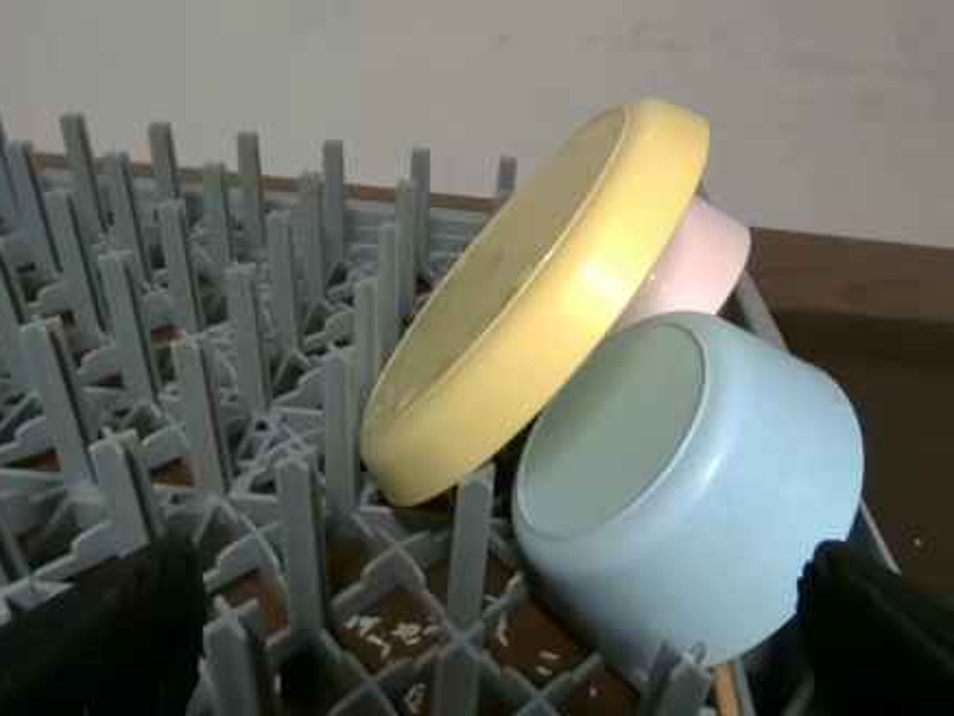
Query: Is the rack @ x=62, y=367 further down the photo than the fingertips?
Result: No.
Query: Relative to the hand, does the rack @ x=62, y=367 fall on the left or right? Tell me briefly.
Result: Left.
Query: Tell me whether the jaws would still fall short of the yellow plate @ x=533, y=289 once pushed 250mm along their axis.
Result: No
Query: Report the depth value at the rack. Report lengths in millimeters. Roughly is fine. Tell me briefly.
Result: Maybe 257mm.
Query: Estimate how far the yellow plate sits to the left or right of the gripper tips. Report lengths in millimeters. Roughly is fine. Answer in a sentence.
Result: I'd say 8mm to the right.
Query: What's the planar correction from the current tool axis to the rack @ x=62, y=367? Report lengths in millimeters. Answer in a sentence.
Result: The gripper should go 162mm to the left and 55mm down.
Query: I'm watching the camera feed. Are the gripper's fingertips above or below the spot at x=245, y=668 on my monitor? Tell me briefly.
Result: The gripper's fingertips appear above the spot at x=245, y=668 in the picture.
